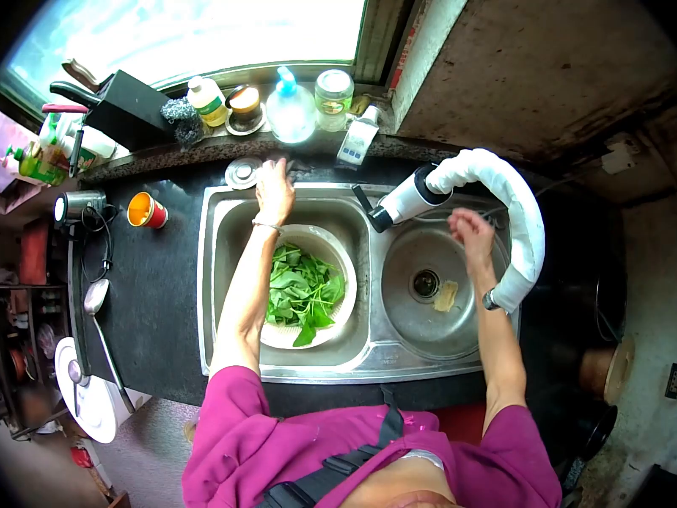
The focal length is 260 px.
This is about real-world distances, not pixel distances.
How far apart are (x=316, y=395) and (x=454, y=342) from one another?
1.189ft

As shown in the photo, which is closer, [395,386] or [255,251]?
[255,251]

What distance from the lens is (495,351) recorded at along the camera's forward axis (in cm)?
34.7

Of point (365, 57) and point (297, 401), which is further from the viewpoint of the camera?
point (297, 401)

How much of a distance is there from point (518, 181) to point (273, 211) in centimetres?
35.6

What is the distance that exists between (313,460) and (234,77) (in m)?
0.621

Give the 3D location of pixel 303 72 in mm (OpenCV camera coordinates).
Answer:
(-75, -377, 435)

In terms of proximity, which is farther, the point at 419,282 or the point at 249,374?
the point at 419,282

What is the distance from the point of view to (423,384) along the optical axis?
0.486 m

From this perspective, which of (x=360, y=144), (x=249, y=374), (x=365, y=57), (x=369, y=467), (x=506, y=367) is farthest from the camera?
(x=360, y=144)

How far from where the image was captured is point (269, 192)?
1.411ft

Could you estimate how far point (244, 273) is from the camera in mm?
373

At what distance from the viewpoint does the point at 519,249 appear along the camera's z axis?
0.190 meters

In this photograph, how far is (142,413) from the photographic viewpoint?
3.800ft

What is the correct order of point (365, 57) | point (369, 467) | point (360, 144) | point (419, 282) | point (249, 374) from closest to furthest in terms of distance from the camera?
point (369, 467) < point (249, 374) < point (365, 57) < point (360, 144) < point (419, 282)

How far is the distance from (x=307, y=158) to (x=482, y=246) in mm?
390

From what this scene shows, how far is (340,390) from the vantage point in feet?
1.580

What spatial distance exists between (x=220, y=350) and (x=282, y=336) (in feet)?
0.990

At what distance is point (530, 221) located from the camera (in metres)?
0.170

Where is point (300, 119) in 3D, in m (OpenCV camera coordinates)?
(-0.070, -0.247, 0.424)

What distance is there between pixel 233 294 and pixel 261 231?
0.111m

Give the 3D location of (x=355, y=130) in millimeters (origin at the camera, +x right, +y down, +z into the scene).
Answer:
(30, -238, 456)

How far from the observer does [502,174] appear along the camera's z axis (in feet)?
0.611
